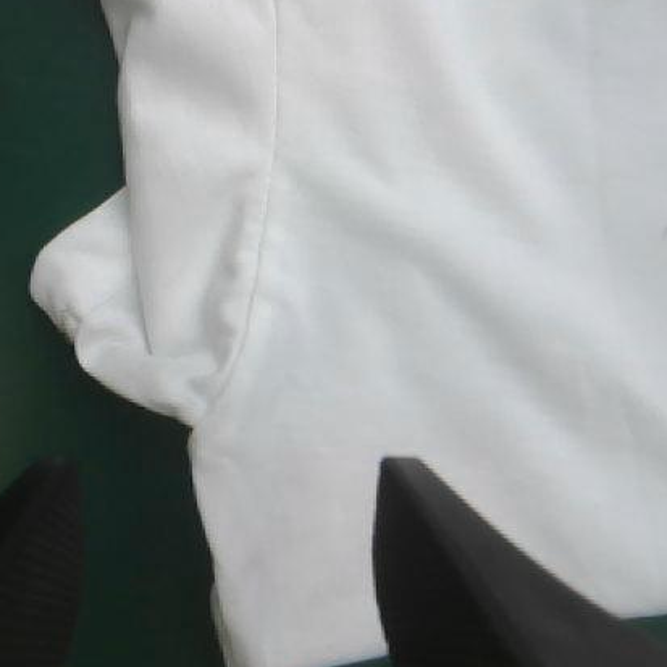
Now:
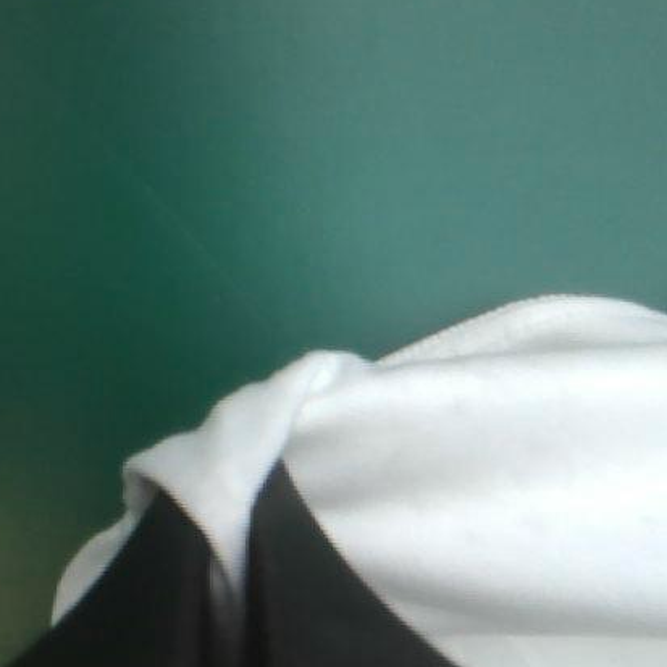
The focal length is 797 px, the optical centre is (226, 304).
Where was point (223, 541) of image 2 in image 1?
moved
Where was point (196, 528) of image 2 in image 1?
on the gripper
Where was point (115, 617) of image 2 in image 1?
on the gripper
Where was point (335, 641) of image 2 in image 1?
on the gripper
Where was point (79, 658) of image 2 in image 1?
on the gripper
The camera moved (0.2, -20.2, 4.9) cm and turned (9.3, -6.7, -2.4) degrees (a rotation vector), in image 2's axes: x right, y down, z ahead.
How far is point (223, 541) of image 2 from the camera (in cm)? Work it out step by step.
Match in image 1: it moved, so can't triangulate
Estimated depth ≈ 9.6 cm
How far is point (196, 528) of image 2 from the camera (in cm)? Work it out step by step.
Match in image 1: it moves with the camera, so can't triangulate
Estimated depth ≈ 9.3 cm
